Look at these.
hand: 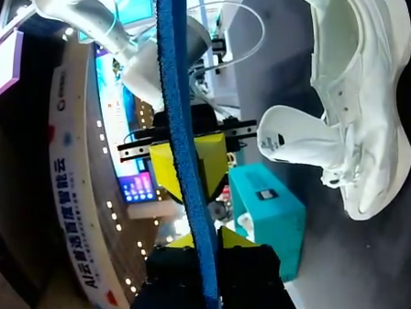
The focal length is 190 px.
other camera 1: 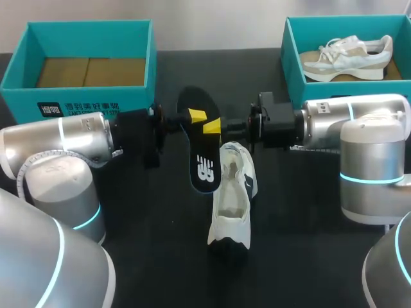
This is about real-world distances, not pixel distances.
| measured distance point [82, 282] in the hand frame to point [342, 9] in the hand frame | 7.38m |
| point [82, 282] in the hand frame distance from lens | 4.35m |
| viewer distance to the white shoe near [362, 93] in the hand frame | 0.11m |
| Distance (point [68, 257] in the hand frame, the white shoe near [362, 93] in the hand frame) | 7.17m |
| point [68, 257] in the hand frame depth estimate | 4.45m |
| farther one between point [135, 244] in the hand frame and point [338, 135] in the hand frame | point [135, 244] in the hand frame |
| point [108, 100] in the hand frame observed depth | 6.00m |
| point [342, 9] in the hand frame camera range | 0.12m |
